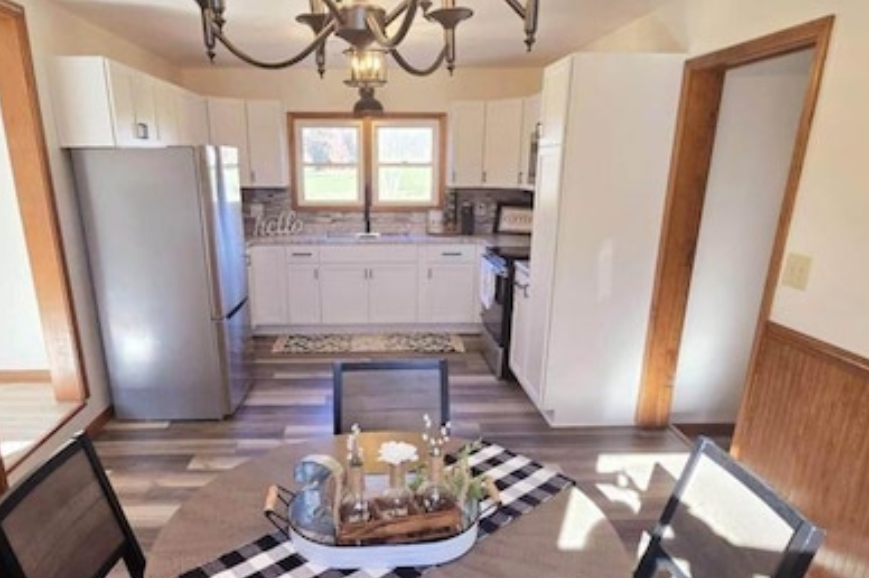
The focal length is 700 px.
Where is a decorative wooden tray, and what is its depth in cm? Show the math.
Pixel: (377, 538)
Edge pixels: (265, 514), (473, 543)
Apparent size = sqrt((473 - 265)^2 + (543 - 514)^2) = 210 px
Physical size: about 44.2 cm
Distance = focal length * physical size / apparent size = 700 * 44.2 / 210 = 147.3 cm
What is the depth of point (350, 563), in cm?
144.5
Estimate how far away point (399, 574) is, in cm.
143.3
